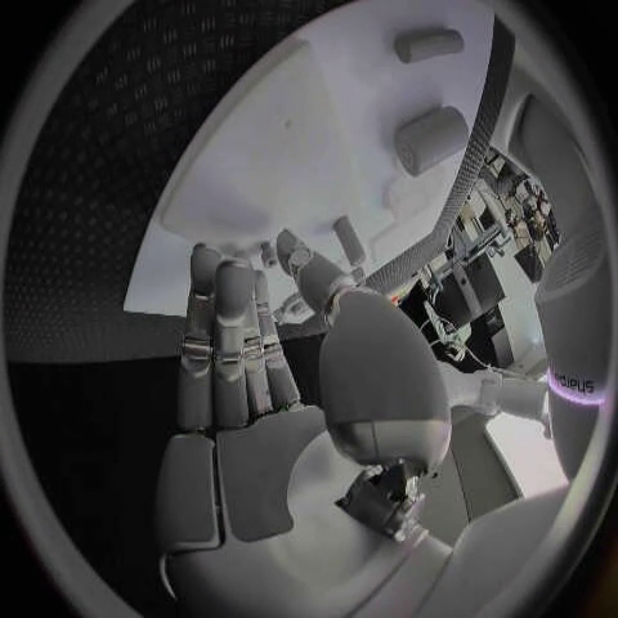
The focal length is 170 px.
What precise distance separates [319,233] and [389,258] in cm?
25.0

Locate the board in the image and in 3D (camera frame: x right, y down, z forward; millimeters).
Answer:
(289, 147), at (-8, -70, 78)

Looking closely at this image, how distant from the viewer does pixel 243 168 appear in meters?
0.076

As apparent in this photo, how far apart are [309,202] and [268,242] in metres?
0.042

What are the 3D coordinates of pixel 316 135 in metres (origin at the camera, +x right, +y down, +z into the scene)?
(0.006, -0.078, 0.078)

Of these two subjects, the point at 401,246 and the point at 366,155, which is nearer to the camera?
the point at 366,155

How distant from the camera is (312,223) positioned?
0.140 m

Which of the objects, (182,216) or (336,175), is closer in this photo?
(182,216)

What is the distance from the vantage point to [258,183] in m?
0.088

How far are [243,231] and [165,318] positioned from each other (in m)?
0.153

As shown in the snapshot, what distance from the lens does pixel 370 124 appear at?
0.086 m

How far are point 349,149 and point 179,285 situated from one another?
0.549 ft

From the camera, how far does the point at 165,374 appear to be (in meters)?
0.245

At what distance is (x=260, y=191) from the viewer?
0.093 metres

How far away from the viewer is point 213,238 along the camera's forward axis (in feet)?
0.346

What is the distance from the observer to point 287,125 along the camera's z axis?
0.218 feet

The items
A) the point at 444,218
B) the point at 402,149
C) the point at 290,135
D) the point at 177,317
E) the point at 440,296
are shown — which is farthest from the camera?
the point at 440,296

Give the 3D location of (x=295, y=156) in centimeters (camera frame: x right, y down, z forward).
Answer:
(-0.5, -7.0, 8.4)
